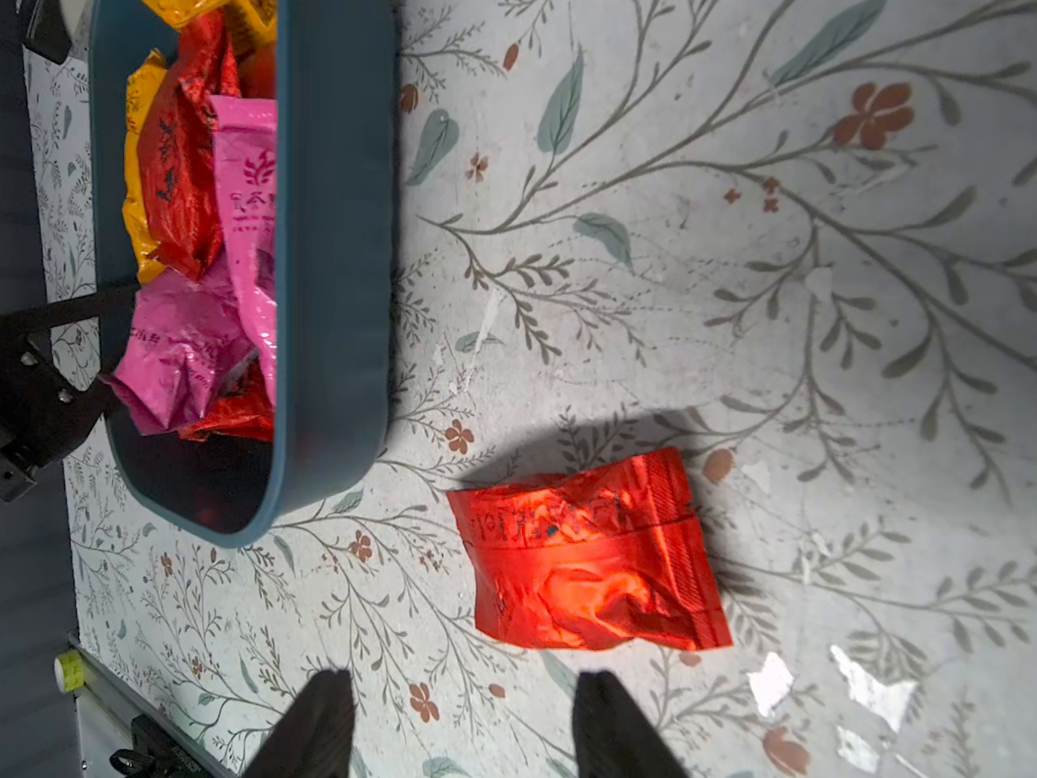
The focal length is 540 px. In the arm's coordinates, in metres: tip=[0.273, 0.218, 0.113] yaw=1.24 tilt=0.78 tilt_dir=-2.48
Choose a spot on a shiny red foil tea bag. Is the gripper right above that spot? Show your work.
Shiny red foil tea bag: pixel (584, 548)
Where the gripper would land: (655, 558)
Offset right in the image ≈ -0.018 m
Offset up in the image ≈ 0.001 m
Image right, in the arm's axes = (cos(yaw), sin(yaw)) = (cos(1.24), sin(1.24)) = (0.325, 0.946)
Image up, in the arm's axes = (-sin(yaw), cos(yaw)) = (-0.946, 0.325)
Move = offset right × image right + offset up × image up = -0.018 × (0.325, 0.946) + 0.001 × (-0.946, 0.325) = (-0.007, -0.017) m
New position = tip + move = (0.273, 0.218) + (-0.007, -0.017) = (0.266, 0.201) m
Distance to move = √((-0.007)² + (-0.017)²) = 0.018 m
Lined up (within 0.02 m)? 0.018 < 0.02, so yes
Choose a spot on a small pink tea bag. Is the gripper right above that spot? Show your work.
Small pink tea bag: pixel (187, 357)
Where the gripper would land: (655, 558)
Offset right in the image ≈ -0.186 m
Offset up in the image ≈ 0.053 m
Image right, in the arm's axes = (cos(yaw), sin(yaw)) = (cos(1.24), sin(1.24)) = (0.325, 0.946)
Image up, in the arm's axes = (-sin(yaw), cos(yaw)) = (-0.946, 0.325)
Move = offset right × image right + offset up × image up = -0.186 × (0.325, 0.946) + 0.053 × (-0.946, 0.325) = (-0.111, -0.159) m
New position = tip + move = (0.273, 0.218) + (-0.111, -0.159) = (0.162, 0.059) m
Distance to move = √((-0.111)² + (-0.159)²) = 0.194 m
Lined up (within 0.02 m)? 0.194 ≥ 0.02, so no
